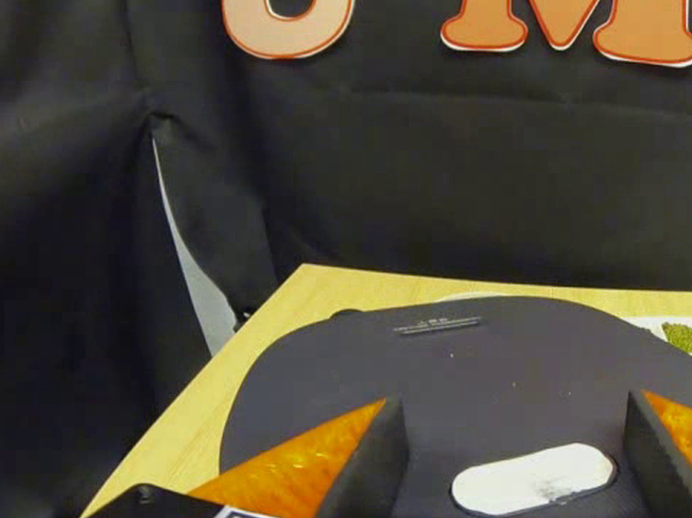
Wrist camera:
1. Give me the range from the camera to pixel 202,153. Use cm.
roughly 93.1 centimetres
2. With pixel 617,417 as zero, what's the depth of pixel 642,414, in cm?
roughly -3.0 centimetres
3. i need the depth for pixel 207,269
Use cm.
roughly 108.8 centimetres
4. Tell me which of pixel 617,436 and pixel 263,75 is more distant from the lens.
pixel 263,75
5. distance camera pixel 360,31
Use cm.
roughly 62.0 centimetres
